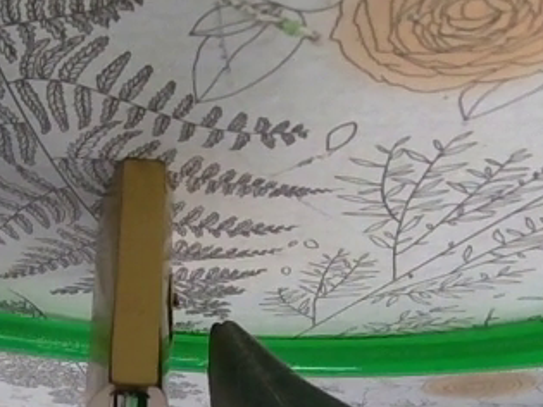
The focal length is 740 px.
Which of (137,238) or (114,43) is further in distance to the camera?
(137,238)

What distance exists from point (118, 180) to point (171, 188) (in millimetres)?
14

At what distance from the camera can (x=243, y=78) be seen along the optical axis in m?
0.12

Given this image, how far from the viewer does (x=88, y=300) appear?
211 millimetres

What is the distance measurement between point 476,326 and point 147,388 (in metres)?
0.14

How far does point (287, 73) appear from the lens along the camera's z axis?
0.12 meters

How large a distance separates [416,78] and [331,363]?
13.8 cm

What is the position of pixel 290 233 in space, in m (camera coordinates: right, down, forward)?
(0.004, 0.007, 0.176)

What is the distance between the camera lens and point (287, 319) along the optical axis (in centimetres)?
23.0

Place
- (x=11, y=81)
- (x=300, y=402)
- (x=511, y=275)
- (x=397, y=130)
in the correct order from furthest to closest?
(x=511, y=275) → (x=397, y=130) → (x=11, y=81) → (x=300, y=402)

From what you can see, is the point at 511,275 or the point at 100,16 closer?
the point at 100,16

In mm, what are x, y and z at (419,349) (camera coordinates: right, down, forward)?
(44, 45, 240)

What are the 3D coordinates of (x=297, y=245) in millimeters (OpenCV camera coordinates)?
(5, 10, 182)

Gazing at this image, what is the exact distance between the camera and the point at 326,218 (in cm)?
16.9

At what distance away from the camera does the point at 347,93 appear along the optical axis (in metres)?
0.13

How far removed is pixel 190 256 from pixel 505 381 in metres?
0.16

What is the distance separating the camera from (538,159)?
0.497 ft

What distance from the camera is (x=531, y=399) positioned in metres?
0.32

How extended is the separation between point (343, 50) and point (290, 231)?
2.49 inches

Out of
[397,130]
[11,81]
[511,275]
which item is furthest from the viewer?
[511,275]

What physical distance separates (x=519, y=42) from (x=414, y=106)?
20mm

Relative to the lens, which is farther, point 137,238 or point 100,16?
point 137,238

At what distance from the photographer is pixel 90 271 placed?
192 millimetres
